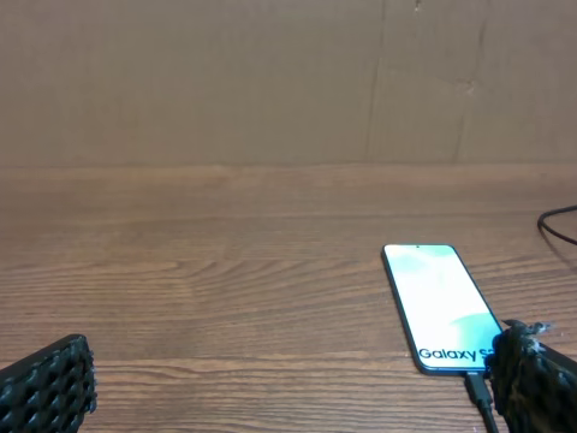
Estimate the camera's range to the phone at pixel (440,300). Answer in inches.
13.4 inches
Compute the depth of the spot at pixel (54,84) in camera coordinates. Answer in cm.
55.1 centimetres
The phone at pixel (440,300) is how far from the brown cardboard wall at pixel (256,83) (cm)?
39.0 centimetres
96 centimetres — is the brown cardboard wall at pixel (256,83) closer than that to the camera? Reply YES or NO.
YES
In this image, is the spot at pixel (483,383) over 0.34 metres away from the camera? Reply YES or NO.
NO
